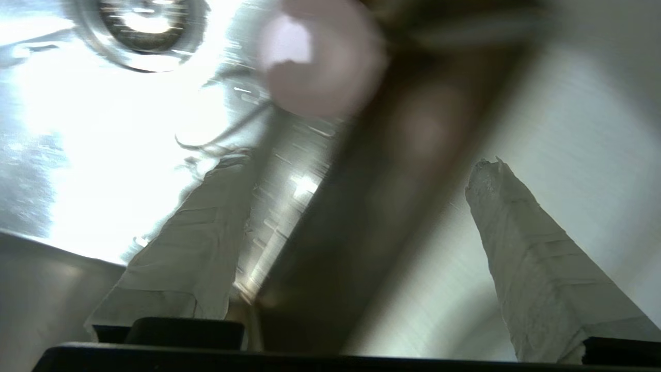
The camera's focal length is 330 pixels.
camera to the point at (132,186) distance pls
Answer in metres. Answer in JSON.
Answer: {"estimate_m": 0.371}
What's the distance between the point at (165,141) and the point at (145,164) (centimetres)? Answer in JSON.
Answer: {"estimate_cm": 3.3}
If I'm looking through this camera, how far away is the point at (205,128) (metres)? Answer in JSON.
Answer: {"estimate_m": 0.385}
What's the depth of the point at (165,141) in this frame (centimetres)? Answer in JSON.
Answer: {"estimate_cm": 37.4}
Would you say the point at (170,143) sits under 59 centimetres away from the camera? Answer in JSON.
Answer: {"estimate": true}
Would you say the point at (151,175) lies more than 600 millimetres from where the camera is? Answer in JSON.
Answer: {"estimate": false}
